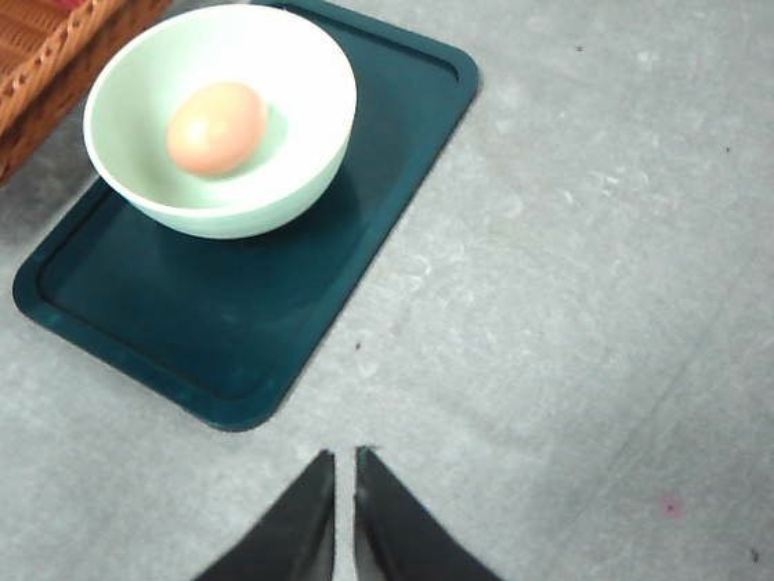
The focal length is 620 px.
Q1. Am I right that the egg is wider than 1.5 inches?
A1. yes

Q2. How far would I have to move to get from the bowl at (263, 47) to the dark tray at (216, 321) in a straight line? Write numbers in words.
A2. six inches

